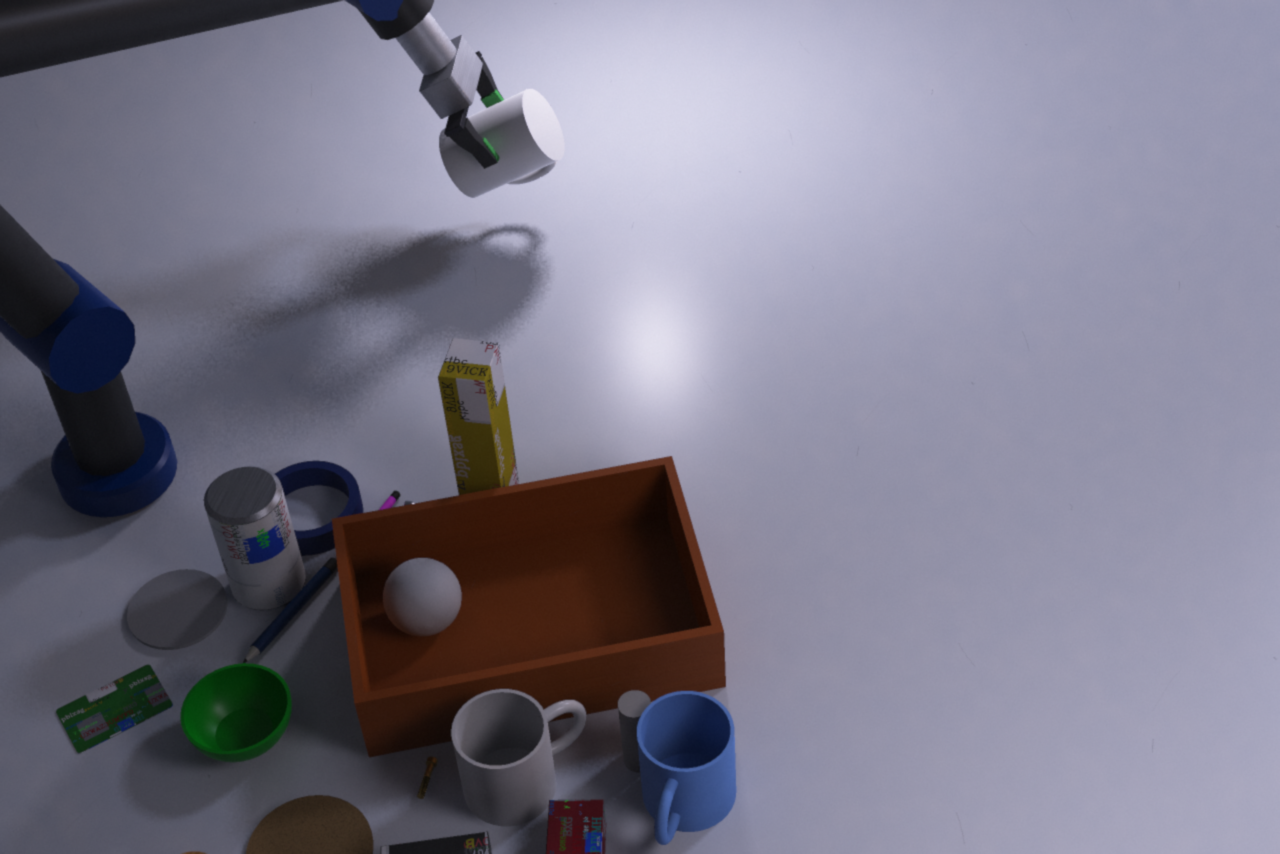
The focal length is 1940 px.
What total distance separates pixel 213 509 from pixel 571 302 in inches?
19.04

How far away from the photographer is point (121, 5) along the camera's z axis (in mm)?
1576

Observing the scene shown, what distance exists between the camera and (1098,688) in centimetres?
159.9

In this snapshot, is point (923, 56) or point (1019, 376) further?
point (923, 56)

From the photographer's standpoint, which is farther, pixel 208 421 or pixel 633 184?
pixel 633 184

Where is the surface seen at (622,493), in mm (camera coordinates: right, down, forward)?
(-15, 59, 1713)

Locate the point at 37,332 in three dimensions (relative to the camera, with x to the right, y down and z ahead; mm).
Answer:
(-508, -80, 1638)

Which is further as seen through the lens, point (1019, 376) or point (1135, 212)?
point (1135, 212)

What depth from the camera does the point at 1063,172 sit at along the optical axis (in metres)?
2.062

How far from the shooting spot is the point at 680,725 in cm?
154.4

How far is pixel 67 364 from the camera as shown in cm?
165.1

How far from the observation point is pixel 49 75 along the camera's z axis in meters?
2.284

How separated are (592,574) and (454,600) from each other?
0.134 metres

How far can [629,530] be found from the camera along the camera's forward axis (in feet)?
5.714

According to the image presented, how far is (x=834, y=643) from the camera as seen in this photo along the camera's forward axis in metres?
1.645

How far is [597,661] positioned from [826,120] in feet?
2.702

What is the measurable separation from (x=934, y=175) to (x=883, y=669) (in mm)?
658
